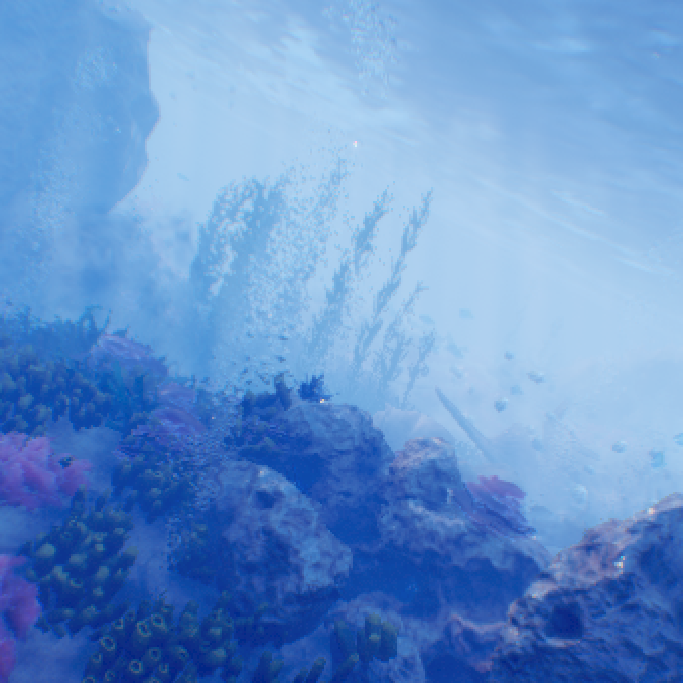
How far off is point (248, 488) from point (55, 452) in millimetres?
2682

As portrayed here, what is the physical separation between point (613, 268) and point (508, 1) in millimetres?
36257

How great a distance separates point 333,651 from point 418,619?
1276 millimetres

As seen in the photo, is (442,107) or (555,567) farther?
(442,107)

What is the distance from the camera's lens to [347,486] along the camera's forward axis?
10.4 m

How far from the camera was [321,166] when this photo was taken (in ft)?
243

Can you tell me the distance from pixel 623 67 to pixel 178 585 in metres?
16.7

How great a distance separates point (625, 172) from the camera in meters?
25.8

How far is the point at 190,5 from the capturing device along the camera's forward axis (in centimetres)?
3290

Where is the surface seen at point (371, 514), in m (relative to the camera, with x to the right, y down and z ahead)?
(0.50, 2.87, 10.17)

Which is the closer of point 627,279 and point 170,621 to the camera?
point 170,621

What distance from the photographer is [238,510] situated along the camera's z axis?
869 centimetres

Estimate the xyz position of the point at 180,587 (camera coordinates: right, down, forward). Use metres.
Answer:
(-2.14, 3.31, 8.26)

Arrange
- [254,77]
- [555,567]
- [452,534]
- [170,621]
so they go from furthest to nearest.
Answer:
[254,77] → [452,534] → [170,621] → [555,567]

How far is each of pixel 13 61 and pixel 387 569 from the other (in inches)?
756

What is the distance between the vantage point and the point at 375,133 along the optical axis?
138ft

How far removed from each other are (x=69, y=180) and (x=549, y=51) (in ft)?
53.5

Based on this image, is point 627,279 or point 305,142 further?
point 305,142

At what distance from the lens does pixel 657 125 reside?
791 inches

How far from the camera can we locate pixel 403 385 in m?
39.8

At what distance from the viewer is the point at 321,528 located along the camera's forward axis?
8.44 metres

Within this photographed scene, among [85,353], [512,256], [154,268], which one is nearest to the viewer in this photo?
[85,353]

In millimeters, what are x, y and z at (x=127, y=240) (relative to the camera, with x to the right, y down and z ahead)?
(-7752, -3407, 24916)
